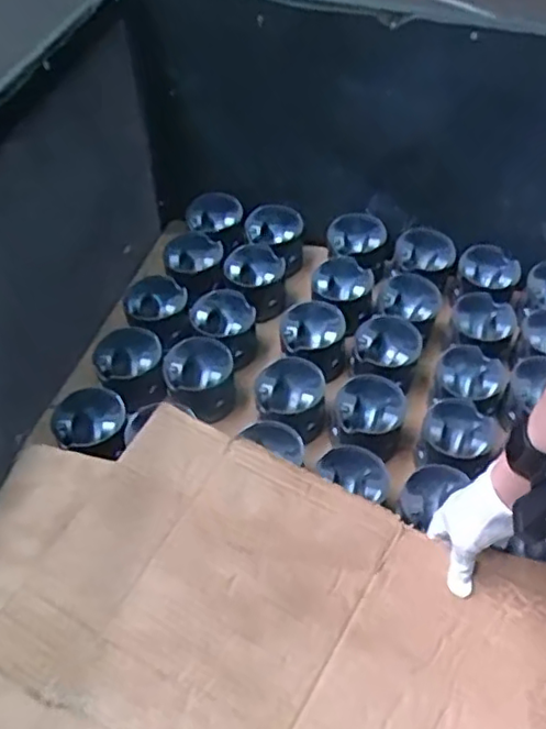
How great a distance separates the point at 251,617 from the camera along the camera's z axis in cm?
64.3

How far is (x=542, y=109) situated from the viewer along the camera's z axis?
872 millimetres

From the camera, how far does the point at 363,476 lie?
31.90 inches

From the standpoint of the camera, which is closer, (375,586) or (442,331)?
(375,586)

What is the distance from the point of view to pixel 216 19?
2.866 ft

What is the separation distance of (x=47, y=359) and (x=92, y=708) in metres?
0.725

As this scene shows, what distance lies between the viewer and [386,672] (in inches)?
24.10

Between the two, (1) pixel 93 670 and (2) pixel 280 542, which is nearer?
(1) pixel 93 670

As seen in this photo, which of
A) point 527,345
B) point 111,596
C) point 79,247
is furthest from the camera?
point 79,247

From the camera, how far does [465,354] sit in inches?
35.50

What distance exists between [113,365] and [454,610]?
0.521 meters

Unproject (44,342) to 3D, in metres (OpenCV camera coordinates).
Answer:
(-0.379, -0.036, 1.172)

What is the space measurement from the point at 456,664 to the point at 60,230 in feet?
2.416

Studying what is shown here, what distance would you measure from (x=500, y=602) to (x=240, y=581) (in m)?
0.246

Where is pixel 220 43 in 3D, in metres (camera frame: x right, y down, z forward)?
(-0.068, -0.414, 0.923)

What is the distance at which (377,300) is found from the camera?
982 mm

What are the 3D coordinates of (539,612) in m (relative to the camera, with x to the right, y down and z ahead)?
(0.245, 0.228, 0.624)

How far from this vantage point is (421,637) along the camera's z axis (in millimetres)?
628

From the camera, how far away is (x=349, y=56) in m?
0.869

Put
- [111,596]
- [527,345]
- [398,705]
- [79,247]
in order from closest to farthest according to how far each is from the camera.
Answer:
1. [398,705]
2. [111,596]
3. [527,345]
4. [79,247]

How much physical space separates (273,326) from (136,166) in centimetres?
30.3

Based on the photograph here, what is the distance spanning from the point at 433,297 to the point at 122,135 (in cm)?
47.3

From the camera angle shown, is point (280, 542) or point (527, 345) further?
point (527, 345)
